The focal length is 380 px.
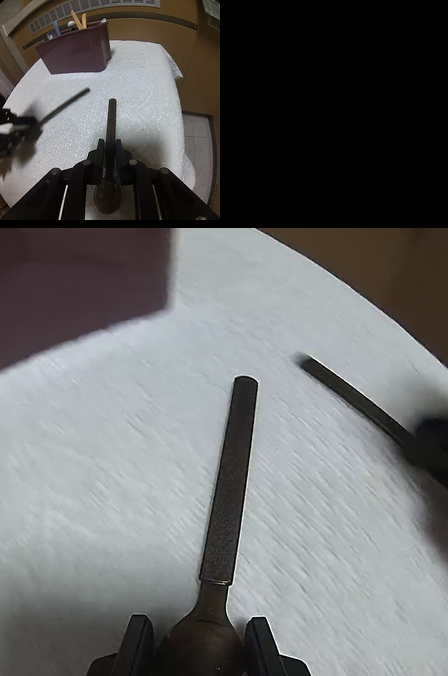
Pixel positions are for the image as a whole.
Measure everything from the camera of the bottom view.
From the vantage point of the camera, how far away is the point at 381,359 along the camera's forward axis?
0.22 m

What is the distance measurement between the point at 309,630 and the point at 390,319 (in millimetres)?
234

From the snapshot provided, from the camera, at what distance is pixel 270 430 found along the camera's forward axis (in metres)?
0.17

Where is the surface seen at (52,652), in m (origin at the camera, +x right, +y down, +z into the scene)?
(-0.059, 0.067, 0.104)

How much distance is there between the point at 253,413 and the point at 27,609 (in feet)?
0.42

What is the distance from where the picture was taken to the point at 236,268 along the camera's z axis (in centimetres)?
26.4

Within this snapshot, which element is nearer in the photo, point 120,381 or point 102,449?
point 102,449

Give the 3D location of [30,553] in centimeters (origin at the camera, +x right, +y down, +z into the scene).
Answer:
(-7.4, 3.6, 12.5)

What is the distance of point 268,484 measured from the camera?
15.5cm

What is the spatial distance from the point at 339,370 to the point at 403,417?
1.73 inches

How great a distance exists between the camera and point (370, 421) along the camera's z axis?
0.18 m

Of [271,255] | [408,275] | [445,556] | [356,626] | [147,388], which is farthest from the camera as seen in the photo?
[408,275]

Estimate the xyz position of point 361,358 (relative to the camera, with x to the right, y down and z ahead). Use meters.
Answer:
(0.084, -0.060, 0.216)

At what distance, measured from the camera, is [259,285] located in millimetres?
252

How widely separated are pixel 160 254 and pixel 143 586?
169 millimetres

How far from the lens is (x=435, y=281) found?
0.67 metres

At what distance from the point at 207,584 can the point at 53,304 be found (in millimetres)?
156

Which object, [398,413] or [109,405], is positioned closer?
[109,405]

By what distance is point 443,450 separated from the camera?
151 millimetres

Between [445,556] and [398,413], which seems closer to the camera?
[445,556]

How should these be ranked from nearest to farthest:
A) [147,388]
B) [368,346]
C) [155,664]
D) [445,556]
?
[155,664]
[445,556]
[147,388]
[368,346]

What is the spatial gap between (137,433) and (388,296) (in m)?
0.85

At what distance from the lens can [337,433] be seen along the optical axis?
17.7 cm
